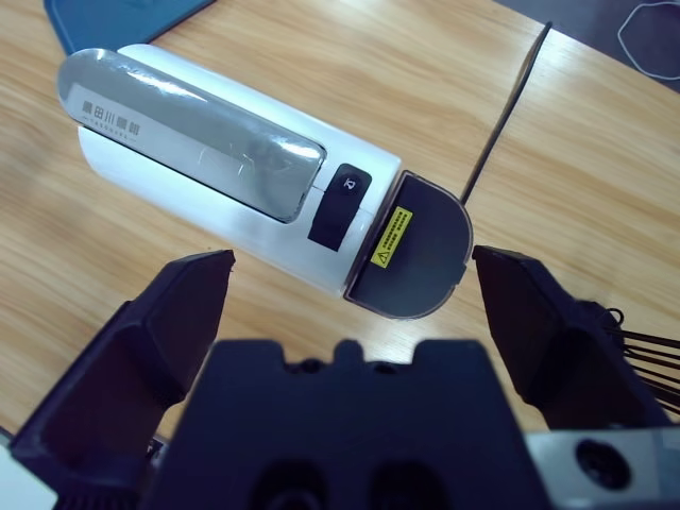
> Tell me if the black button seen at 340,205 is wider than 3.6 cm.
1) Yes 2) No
2
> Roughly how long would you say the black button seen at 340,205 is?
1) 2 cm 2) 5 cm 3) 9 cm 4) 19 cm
2
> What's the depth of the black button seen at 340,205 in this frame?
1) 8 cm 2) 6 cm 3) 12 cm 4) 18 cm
4
